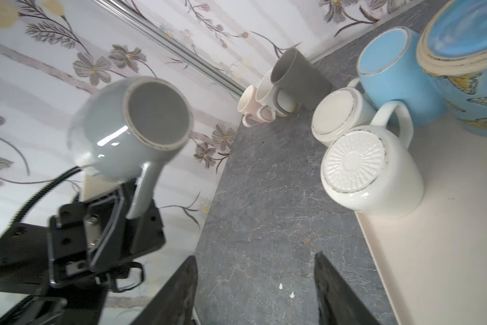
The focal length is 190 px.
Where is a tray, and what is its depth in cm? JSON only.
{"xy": [448, 253], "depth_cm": 19.3}
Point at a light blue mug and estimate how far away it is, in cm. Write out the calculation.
Position in the image: (392, 76)
Opposite edges: (380, 34), (414, 126)
Apparent size = √((414 − 380)² + (126 − 34)²) = 98 px
Physical size ≈ 12.0 cm
Distance from the camera = focal length × physical size / apparent size = 190 × 12.0 / 98 = 23.3 cm
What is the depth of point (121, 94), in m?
0.137
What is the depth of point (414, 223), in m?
0.224
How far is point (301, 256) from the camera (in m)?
0.338
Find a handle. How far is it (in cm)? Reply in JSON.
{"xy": [384, 112], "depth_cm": 21.9}
